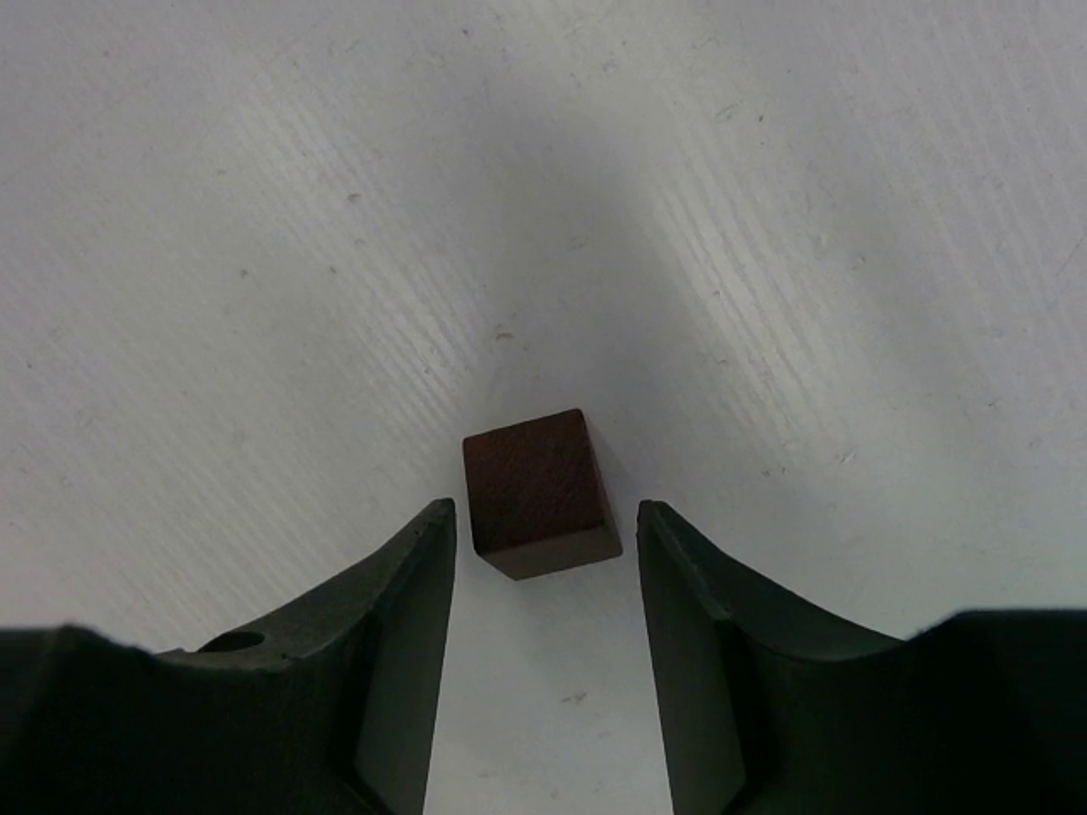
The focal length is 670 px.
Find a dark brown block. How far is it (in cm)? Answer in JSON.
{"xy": [537, 501], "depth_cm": 14.3}
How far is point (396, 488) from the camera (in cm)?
16.4
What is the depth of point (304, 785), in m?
0.06
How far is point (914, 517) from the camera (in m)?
0.16
